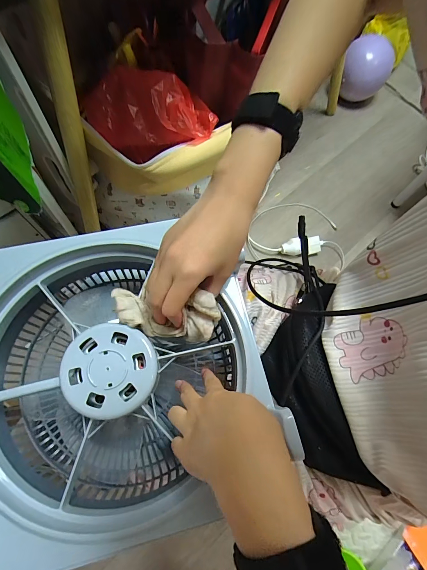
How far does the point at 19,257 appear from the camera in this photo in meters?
0.32

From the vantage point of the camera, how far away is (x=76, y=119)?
1.730ft

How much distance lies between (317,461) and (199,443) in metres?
0.21

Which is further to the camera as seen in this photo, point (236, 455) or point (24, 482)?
point (24, 482)

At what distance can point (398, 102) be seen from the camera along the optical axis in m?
1.27

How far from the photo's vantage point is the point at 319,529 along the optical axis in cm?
14.9

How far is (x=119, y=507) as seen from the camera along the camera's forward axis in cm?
26.5

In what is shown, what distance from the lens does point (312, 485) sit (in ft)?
1.15

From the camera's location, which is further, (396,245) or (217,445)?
(396,245)

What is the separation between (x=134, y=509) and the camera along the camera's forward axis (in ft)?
0.84

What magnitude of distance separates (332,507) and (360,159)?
1.18 metres

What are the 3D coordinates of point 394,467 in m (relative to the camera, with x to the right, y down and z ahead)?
(0.176, 0.179, 0.268)

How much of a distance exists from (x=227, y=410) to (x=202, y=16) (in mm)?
687

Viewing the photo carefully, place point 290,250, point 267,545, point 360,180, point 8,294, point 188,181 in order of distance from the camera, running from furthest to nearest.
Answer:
1. point 360,180
2. point 290,250
3. point 188,181
4. point 8,294
5. point 267,545

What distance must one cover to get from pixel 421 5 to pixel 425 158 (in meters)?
1.14

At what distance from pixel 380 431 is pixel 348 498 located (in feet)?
0.45

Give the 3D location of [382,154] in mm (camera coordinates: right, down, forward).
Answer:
(658, -497, 1165)

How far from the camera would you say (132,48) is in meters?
0.71

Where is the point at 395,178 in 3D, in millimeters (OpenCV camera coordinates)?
(687, -393, 1122)

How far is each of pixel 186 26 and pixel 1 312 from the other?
635 mm

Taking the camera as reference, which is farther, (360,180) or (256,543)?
(360,180)

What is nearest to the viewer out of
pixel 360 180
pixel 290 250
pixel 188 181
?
pixel 188 181

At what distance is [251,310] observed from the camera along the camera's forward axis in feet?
1.40
